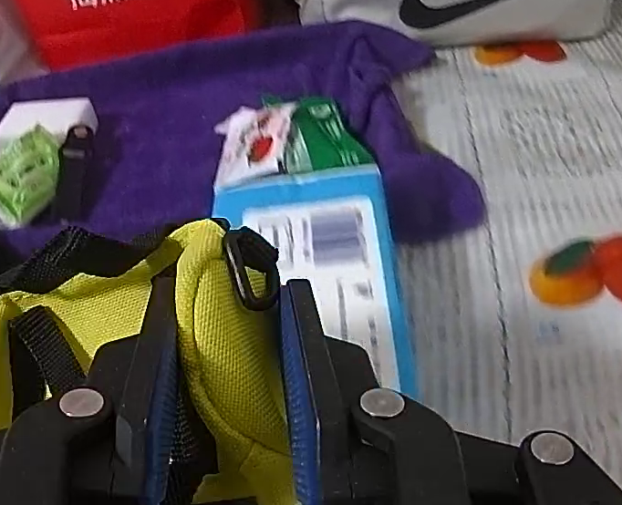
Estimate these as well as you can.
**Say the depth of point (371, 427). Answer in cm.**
about 7.8 cm

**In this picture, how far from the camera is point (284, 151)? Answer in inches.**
about 13.7 in

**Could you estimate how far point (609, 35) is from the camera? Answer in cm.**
about 44.5 cm

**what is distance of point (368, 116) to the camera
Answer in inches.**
about 14.6 in

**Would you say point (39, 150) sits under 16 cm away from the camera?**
no

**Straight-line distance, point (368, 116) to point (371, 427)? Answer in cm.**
about 31.6 cm

